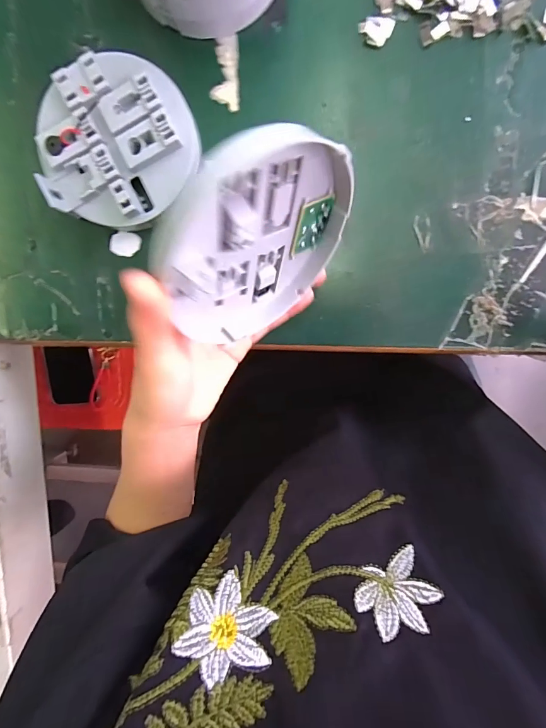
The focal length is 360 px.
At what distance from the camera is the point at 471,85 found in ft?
0.759

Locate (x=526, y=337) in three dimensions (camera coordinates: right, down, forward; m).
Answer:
(0.176, -0.019, 0.250)

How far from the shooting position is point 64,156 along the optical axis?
23.3 cm

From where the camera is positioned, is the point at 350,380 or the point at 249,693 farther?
the point at 350,380

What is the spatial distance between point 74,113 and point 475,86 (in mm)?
256

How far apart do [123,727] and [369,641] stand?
10.6 centimetres

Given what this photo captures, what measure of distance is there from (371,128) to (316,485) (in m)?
0.245

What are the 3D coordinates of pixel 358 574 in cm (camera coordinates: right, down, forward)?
(4.4, 10.8, 18.5)

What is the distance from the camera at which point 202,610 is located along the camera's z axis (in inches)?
7.05

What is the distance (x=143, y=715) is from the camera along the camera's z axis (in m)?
0.147

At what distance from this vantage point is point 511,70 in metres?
0.229

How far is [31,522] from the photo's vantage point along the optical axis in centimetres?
34.0

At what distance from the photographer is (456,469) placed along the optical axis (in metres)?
0.244

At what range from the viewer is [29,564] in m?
0.341

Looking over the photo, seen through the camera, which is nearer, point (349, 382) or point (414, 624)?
point (414, 624)

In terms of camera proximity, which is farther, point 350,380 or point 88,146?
point 350,380

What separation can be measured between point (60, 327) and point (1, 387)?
0.075 meters

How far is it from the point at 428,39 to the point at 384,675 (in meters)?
0.348

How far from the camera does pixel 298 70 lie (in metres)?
0.241

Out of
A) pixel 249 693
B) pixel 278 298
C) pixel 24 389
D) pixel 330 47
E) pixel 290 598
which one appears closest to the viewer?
pixel 249 693

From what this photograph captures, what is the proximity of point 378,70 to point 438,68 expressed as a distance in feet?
0.124

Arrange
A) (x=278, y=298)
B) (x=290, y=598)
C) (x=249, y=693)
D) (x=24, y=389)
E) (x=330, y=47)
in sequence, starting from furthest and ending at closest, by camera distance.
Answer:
(x=24, y=389)
(x=330, y=47)
(x=278, y=298)
(x=290, y=598)
(x=249, y=693)

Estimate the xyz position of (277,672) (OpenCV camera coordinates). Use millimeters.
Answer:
(2, 135, 157)
